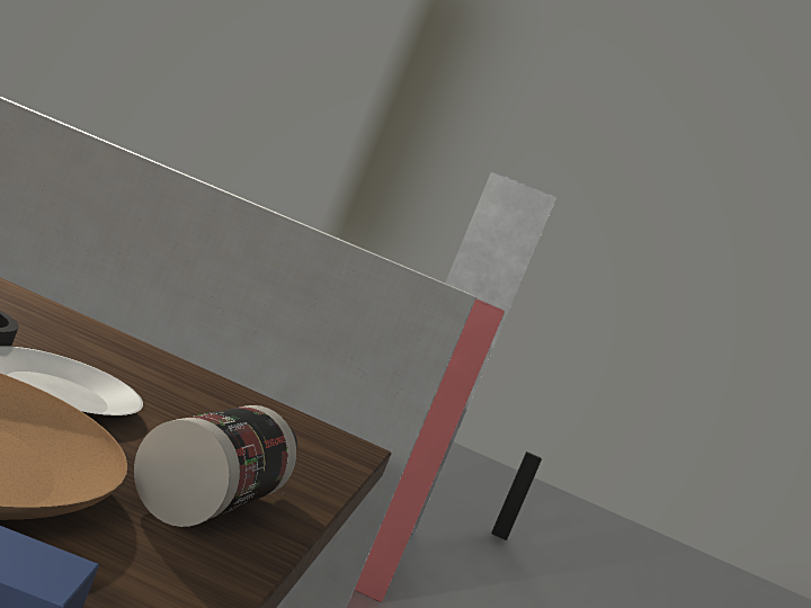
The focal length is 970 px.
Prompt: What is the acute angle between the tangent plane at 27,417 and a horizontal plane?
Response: Around 27 degrees.

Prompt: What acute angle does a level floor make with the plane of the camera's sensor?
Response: Around 84 degrees.

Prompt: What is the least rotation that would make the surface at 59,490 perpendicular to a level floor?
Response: Around 72 degrees.

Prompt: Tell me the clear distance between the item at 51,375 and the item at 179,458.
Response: Around 77 mm.

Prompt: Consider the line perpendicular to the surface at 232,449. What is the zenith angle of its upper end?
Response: Around 41 degrees.

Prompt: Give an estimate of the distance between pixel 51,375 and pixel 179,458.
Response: Around 248 mm.

